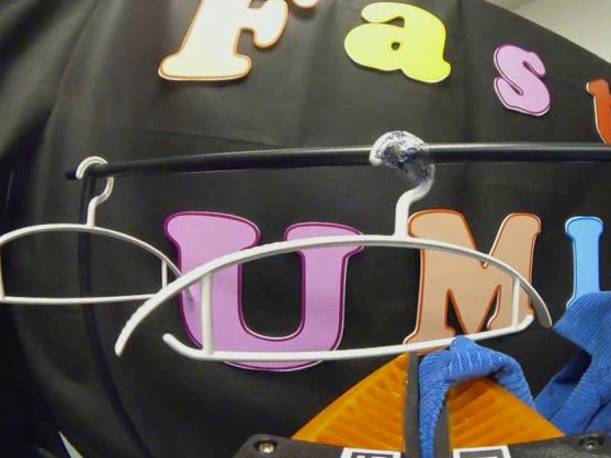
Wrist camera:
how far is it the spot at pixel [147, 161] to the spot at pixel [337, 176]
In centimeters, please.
33.8 centimeters or so.
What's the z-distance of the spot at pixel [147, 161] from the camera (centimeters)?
Maybe 34.1 centimeters.
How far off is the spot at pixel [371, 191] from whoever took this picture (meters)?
Approximately 0.600 meters.
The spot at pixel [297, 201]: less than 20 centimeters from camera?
nope
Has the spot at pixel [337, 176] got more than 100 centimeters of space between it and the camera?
nope
